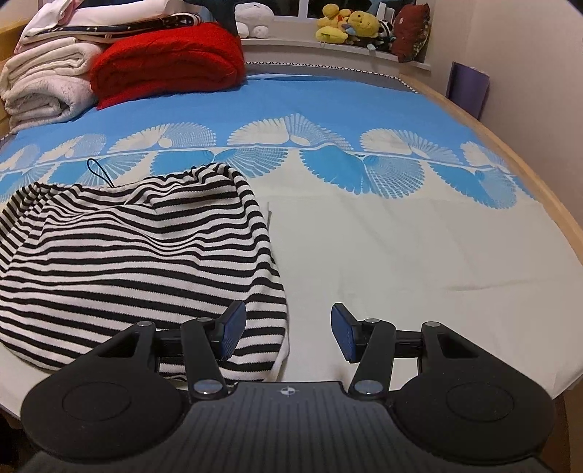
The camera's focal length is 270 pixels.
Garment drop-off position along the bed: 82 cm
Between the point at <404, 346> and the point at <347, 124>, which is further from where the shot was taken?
The point at <347, 124>, by depth.
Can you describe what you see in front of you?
I see a bed with a patterned cover and a striped garment laid out on its left side. Folded blankets are stacked at the far left, and some soft toys sit on a ledge behind the bed. My dark gripper fingers are at the bottom of the view.
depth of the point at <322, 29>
That's 105.2 cm.
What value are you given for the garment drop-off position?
82 cm
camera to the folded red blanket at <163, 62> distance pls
Its depth is about 67.8 cm.
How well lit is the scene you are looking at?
Brightly and evenly lit
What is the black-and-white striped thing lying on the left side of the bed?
It is a striped garment spread out on the bed.
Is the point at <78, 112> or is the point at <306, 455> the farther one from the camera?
It would be the point at <78, 112>.
